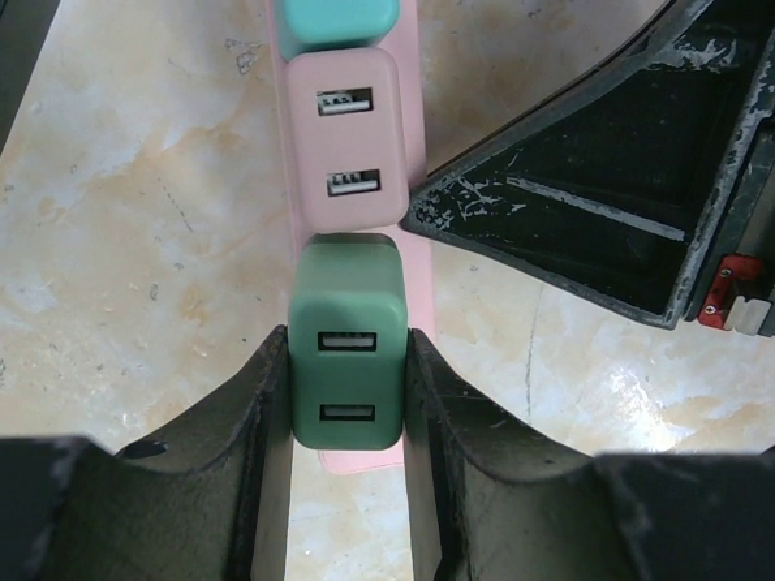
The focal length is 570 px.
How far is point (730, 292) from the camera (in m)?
0.126
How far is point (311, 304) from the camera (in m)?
0.117
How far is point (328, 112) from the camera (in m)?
0.124
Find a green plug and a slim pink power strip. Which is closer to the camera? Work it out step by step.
Green plug: pixel (347, 311), depth ≈ 11.7 cm
Slim pink power strip: pixel (420, 262), depth ≈ 17.9 cm
Comparison: 11.7 < 17.9
Answer: green plug
